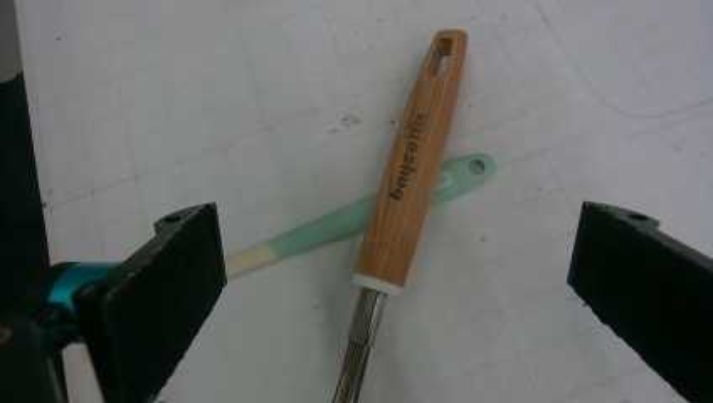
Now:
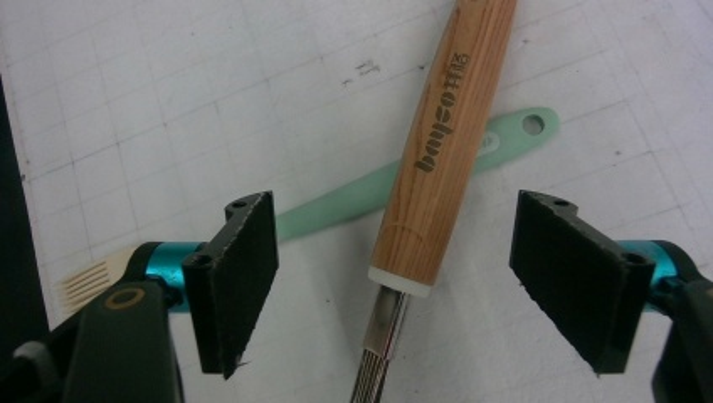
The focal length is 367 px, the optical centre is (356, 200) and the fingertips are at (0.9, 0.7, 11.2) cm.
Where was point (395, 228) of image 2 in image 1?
[374, 242]
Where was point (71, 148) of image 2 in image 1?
[92, 180]
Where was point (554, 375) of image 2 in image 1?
[498, 362]
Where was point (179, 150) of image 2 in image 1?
[191, 183]
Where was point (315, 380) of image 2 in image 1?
[306, 376]
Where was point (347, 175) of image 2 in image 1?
[334, 204]
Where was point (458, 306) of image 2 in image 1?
[423, 309]
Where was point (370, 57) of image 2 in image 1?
[353, 113]
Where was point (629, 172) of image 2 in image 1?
[547, 203]
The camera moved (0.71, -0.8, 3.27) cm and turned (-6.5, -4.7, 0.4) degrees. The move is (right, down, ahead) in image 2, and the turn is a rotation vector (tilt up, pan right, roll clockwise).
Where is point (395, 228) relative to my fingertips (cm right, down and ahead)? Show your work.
In image 1: (374, 242)
Lens distortion: small
With the camera's turn undone = (374, 242) rotated by (6.5, 4.7, -0.4) degrees = (404, 200)
Disparity in y = 200 − 228 = -28 px
Pixels from centre = 200 − 200 = 0 px
Depth = (focal length × move down − pixels from centre × move ahead) ÷ disparity = (367 × (-0.8) − 0 × 3.27) ÷ (-28) = (-293.6 − 0) ÷ (-28) = -293.6 ÷ (-28) = 10.5 cm
Right of the camera = (x − centre x) × depth ÷ focal length = (395 − 356) × 10.5 ÷ 367 = 1.1 cm
Down from the camera = (y − centre y) × depth ÷ focal length = (228 − 200) × 10.5 ÷ 367 = 0.8 cm
Offset = (right, down, depth) − fingertips = (1.1, 0.8, 10.5) − (0.9, 0.7, 11.2) = (0.2, 0.1, -0.7) cm
Between the fingers? yes
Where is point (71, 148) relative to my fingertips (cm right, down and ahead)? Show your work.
In image 1: (92, 180)
Lens distortion: small
With the camera's turn undone = (92, 180) rotated by (6.5, 4.7, -0.4) degrees = (132, 142)
Disparity in x = 132 − 71 = 61 px
Pixels from centre = 132 − 356 = -224 px
Depth = (focal length × move right − pixels from centre × move ahead) ÷ disparity = (367 × 0.71 − (-224) × 3.27) ÷ 61 = (260.57 − (-732.48)) ÷ 61 = 993.05 ÷ 61 = 16.3 cm
Right of the camera = (x − centre x) × depth ÷ focal length = (71 − 356) × 16.3 ÷ 367 = -12.7 cm
Down from the camera = (y − centre y) × depth ÷ focal length = (148 − 200) × 16.3 ÷ 367 = -2.3 cm
Offset = (right, down, depth) − fingertips = (-12.7, -2.3, 16.3) − (0.9, 0.7, 11.2) = (-13.6, -3.0, 5.1) cm
Between the fingers? no
